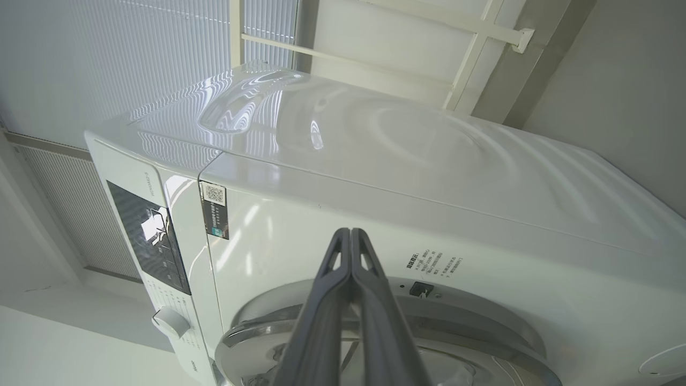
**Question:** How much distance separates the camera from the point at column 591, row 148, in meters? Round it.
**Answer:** Its depth is about 0.62 m.

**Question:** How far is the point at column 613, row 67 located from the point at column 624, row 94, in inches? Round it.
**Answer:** roughly 4 in

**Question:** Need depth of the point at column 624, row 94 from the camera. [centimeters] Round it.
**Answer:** Roughly 56 cm from the viewpoint.

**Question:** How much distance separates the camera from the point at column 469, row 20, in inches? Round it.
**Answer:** Its depth is about 33 in.

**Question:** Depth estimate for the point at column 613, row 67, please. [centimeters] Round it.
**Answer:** The point at column 613, row 67 sits about 60 cm away.

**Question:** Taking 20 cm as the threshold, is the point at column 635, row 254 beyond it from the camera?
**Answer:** yes

